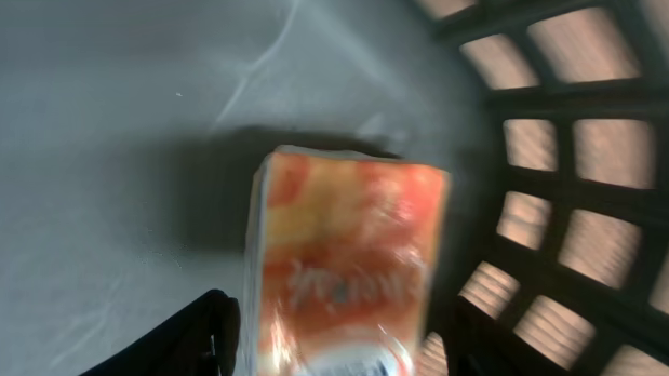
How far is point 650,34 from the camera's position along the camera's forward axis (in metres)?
0.065

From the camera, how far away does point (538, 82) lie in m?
0.093

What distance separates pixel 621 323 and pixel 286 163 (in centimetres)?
9.1

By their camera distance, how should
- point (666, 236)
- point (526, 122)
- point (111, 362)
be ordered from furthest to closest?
point (526, 122)
point (666, 236)
point (111, 362)

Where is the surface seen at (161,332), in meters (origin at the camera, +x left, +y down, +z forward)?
(0.034, 0.028, 0.069)

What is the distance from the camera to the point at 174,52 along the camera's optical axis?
0.095 m

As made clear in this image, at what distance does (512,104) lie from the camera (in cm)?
10.5

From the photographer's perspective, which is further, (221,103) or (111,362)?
(221,103)

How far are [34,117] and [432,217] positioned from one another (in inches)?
4.25

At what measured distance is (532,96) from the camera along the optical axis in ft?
0.320

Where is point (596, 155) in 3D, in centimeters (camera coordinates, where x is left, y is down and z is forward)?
(-6.8, -0.9, 9.0)

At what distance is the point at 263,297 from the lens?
0.288ft

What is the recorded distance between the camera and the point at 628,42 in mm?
68

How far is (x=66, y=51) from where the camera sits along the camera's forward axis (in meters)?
0.088

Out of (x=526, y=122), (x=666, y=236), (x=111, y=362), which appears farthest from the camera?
(x=526, y=122)

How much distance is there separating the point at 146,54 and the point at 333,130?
56 mm

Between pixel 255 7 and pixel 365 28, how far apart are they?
0.032 m

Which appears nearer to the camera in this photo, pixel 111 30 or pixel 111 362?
pixel 111 362

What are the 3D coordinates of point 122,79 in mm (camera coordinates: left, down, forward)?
(56, -29, 93)

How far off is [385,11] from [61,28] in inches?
3.31

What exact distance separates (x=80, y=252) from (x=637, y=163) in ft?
0.486

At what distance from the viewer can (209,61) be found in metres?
0.098
